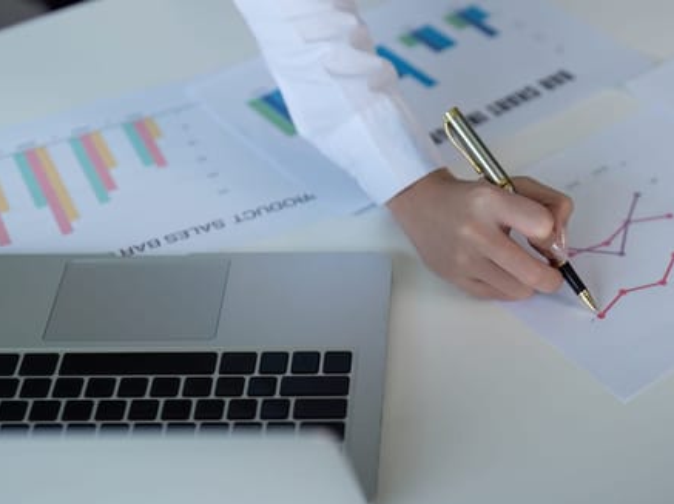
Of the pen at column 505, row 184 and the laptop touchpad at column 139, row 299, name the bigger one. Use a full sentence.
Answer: Out of the pen at column 505, row 184 and the laptop touchpad at column 139, row 299, the one that is bigger in person is the pen.
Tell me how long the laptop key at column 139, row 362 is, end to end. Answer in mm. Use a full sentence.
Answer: End to end, the laptop key at column 139, row 362 spans about 85 mm.
